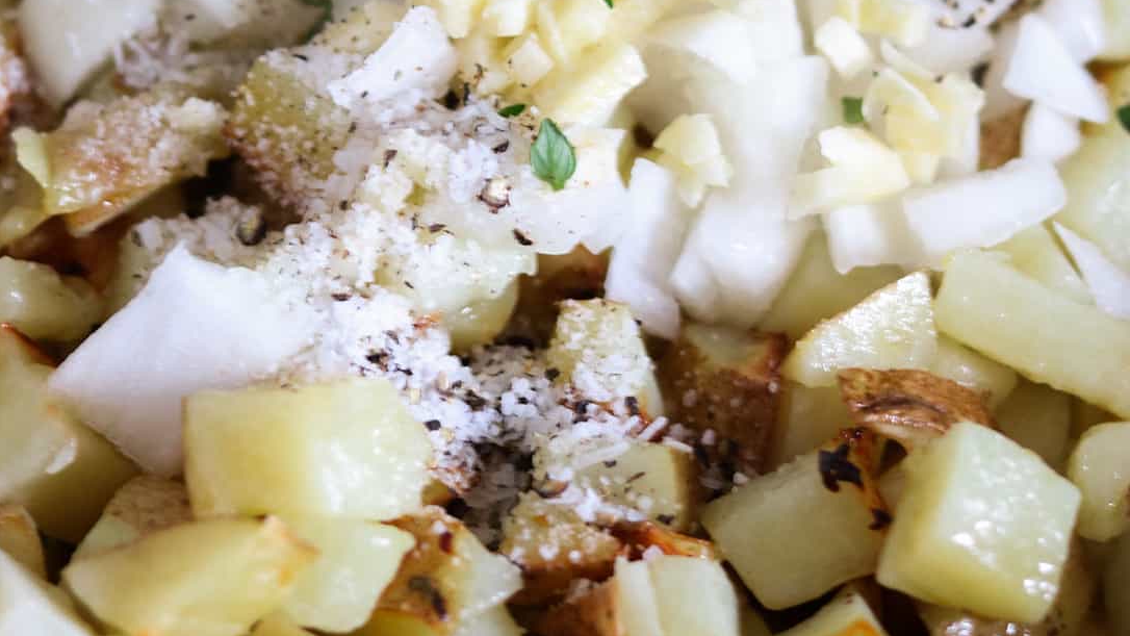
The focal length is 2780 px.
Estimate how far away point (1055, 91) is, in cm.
25.1
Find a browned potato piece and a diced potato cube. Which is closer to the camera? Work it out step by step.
Browned potato piece: pixel (127, 151), depth ≈ 23.9 cm
Diced potato cube: pixel (307, 451), depth ≈ 21.5 cm
Compare the depths: 21.5 < 23.9
Closer to the camera: diced potato cube
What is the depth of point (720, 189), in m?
0.24
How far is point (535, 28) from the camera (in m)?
0.24
